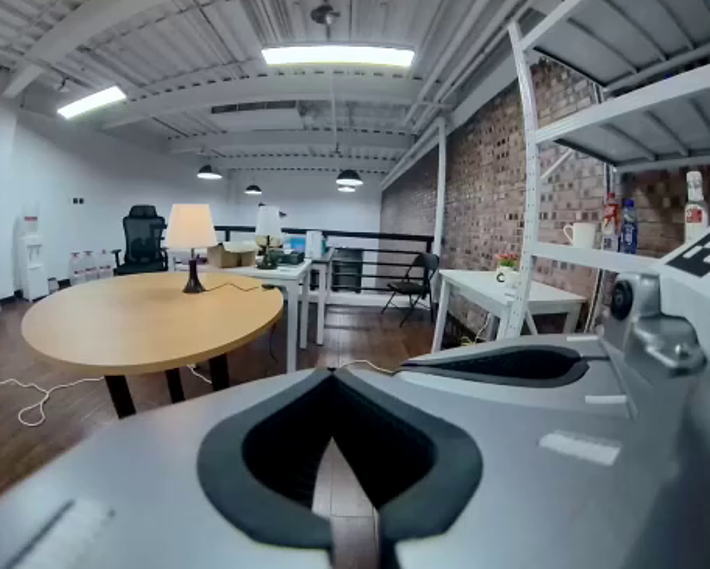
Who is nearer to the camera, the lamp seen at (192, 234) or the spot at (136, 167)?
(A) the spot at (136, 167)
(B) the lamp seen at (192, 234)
(B) the lamp seen at (192, 234)
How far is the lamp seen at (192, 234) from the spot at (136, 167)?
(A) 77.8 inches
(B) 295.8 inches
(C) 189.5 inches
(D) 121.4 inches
(C) 189.5 inches
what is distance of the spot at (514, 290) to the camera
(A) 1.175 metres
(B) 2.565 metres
(A) 1.175 metres
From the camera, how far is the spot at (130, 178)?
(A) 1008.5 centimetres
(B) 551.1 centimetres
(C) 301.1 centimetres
(C) 301.1 centimetres
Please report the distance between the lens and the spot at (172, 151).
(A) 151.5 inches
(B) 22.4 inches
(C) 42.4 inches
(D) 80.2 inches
(A) 151.5 inches
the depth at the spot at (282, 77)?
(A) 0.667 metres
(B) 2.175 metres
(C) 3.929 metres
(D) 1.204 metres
(B) 2.175 metres
